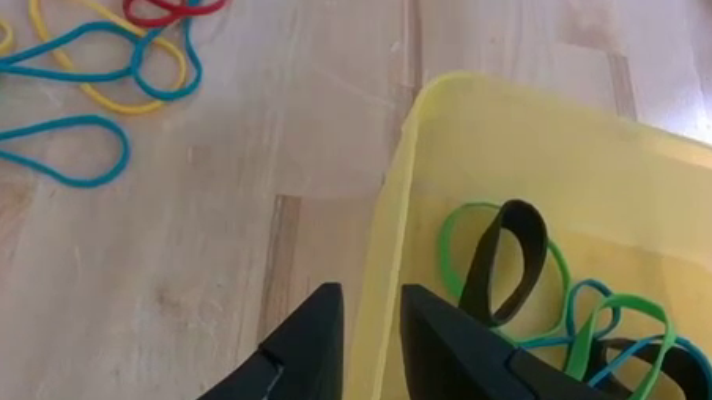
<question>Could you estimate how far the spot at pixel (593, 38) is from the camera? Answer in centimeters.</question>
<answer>The camera is 28.2 cm from the spot at pixel (593, 38).</answer>
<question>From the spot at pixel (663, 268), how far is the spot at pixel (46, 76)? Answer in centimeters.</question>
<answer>roughly 27.3 cm</answer>
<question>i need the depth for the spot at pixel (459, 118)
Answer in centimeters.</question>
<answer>About 17.7 cm from the camera.</answer>
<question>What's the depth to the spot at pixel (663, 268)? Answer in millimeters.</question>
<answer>Roughly 232 mm from the viewpoint.</answer>
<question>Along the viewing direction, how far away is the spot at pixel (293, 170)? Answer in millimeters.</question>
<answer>Looks like 209 mm.</answer>
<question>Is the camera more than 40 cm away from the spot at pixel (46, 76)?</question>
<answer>no</answer>
